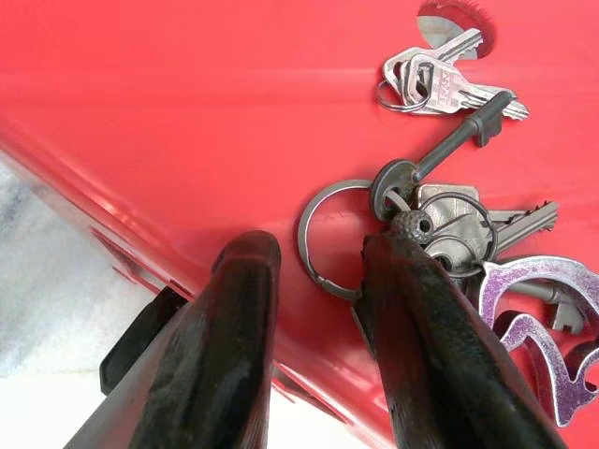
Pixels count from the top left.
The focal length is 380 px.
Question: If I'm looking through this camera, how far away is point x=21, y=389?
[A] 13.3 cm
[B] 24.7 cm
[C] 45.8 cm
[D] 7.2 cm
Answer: C

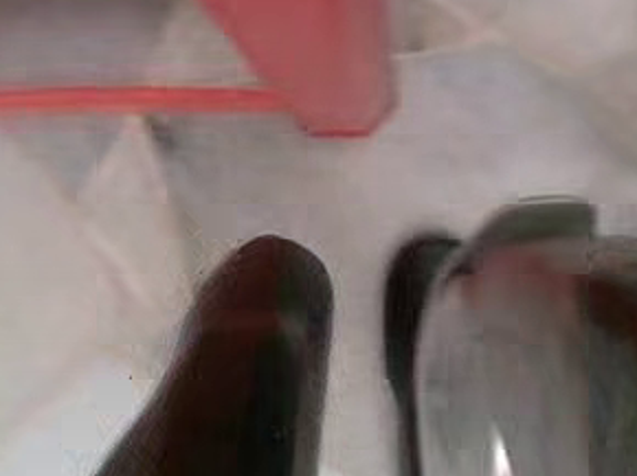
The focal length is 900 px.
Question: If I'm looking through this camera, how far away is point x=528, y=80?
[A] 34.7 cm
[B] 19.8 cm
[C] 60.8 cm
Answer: C

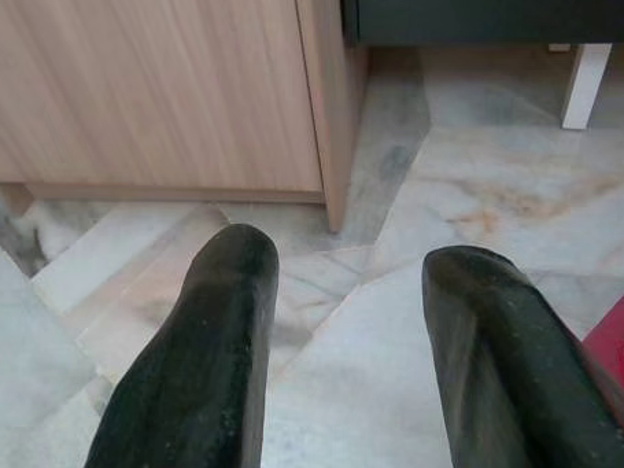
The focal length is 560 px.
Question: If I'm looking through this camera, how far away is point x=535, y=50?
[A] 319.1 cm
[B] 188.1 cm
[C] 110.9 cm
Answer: C

